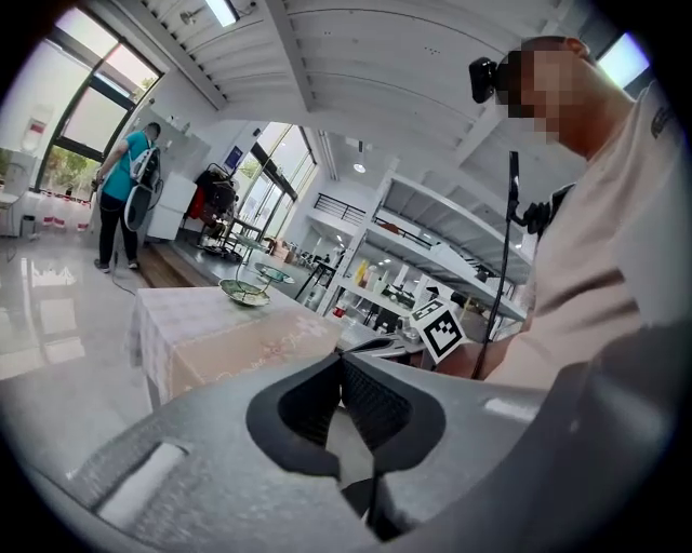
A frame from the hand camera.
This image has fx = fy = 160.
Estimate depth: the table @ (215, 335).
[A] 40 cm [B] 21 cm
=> [A]
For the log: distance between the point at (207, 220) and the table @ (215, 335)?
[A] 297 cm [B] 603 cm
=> [A]
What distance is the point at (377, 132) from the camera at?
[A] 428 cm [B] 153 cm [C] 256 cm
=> [B]
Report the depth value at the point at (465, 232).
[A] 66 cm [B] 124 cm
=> [B]
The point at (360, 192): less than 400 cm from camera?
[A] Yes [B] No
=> [B]
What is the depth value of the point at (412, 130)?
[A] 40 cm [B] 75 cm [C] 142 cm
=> [C]
